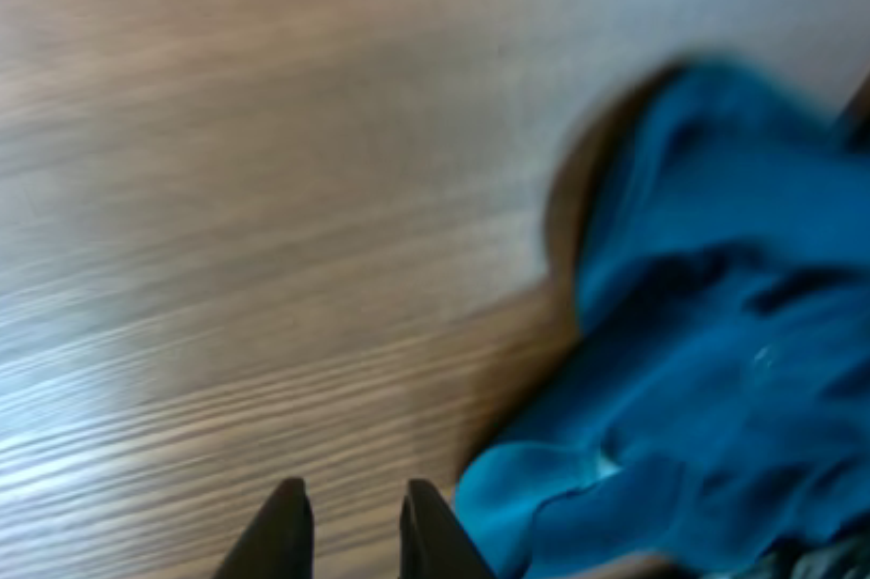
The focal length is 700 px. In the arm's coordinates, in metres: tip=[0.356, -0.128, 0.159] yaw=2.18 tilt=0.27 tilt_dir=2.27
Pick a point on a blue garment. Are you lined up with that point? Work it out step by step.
Blue garment: at (800, 379)
Going straight down, the gripper lands at: (235, 166)
Offset right in the image ≈ 0.282 m
Offset up in the image ≈ -0.129 m
Image right, in the arm's axes = (cos(yaw), sin(yaw)) = (cos(2.18), sin(2.18)) = (-0.572, 0.820)
Image up, in the arm's axes = (-sin(yaw), cos(yaw)) = (-0.820, -0.572)
Move = offset right × image right + offset up × image up = 0.282 × (-0.572, 0.820) + (-0.129) × (-0.820, -0.572) = (-0.056, 0.305) m
Target = tip + move = (0.356, -0.128) + (-0.056, 0.305) = (0.300, 0.177) m
Distance to move = √((-0.056)² + 0.305²) = 0.310 m
Lined up (within 0.02 m)? 0.310 ≥ 0.02, so no
